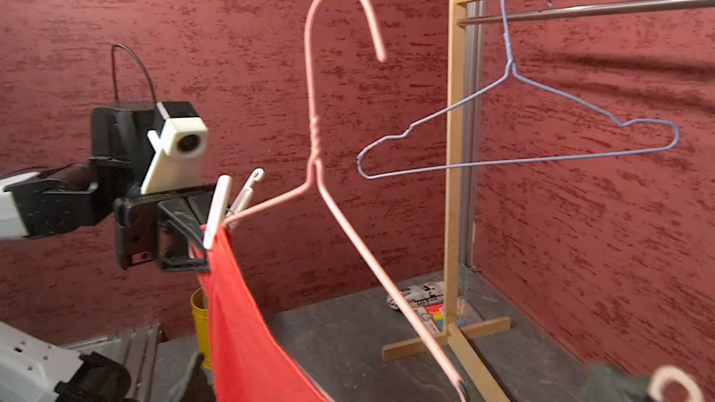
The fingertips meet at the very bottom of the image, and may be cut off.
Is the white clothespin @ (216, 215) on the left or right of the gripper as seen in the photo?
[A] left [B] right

[A]

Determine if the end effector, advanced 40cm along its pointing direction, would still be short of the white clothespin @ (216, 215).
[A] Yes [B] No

[B]

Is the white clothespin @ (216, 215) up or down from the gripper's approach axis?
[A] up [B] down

[B]

